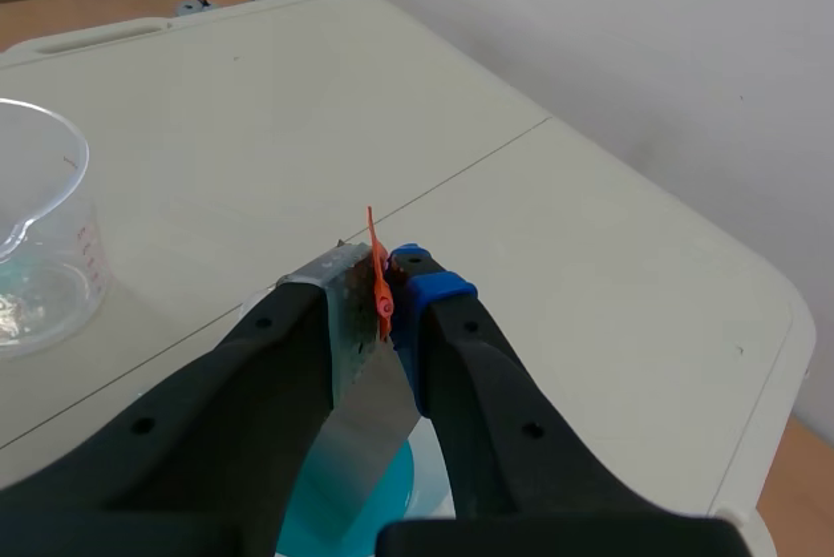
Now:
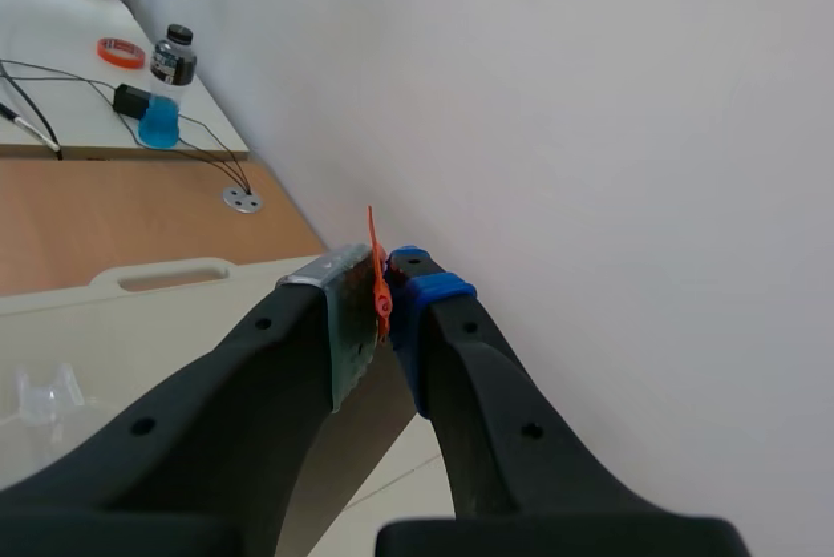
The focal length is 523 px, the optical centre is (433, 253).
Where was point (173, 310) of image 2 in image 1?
[112, 67]
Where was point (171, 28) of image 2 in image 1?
out of view
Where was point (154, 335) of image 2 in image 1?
[96, 94]
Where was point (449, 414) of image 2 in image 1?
on the gripper
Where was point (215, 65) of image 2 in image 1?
out of view
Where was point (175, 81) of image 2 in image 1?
out of view
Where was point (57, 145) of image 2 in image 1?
out of view
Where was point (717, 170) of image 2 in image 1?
out of view
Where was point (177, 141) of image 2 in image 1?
out of view
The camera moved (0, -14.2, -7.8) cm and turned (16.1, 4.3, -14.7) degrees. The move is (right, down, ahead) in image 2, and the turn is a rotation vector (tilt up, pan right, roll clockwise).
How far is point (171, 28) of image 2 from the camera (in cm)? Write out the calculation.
In image 1: out of view, so can't triangulate
Depth ≈ 86.9 cm
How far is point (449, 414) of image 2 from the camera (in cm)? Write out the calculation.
In image 1: it moves with the camera, so can't triangulate
Depth ≈ 8.8 cm
